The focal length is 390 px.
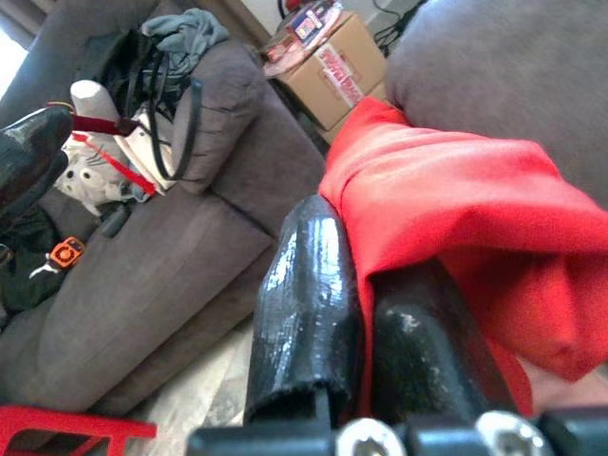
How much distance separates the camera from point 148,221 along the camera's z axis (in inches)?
36.90

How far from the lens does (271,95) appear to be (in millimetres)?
790

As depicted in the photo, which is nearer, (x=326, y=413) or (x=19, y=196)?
(x=326, y=413)

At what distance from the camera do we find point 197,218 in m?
0.859

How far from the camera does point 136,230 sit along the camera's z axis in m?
0.952

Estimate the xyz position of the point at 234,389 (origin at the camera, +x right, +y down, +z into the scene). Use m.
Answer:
(-0.190, 0.456, 1.059)

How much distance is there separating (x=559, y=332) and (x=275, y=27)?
5.417 ft

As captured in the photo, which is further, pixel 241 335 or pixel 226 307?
pixel 241 335

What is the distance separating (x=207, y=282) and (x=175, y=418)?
535mm

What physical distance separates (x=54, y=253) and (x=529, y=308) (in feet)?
4.352

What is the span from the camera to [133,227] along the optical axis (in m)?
0.970

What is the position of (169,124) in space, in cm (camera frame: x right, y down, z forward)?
(-32.4, -24.4, 92.9)

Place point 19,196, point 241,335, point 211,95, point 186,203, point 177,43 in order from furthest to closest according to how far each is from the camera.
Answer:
point 241,335
point 177,43
point 186,203
point 211,95
point 19,196

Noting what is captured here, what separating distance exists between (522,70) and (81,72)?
106.6cm

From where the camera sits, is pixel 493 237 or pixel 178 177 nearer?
pixel 493 237

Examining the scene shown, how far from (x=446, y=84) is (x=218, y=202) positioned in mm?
660

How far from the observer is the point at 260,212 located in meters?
0.889

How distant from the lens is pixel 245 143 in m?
0.795

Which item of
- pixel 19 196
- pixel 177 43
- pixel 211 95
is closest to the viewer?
pixel 19 196

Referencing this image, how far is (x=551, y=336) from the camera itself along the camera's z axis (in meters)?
0.066

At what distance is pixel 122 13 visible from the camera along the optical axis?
110.8 centimetres

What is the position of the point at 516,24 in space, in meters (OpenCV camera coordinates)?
(0.132, -0.124, 0.234)

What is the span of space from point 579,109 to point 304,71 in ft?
2.623
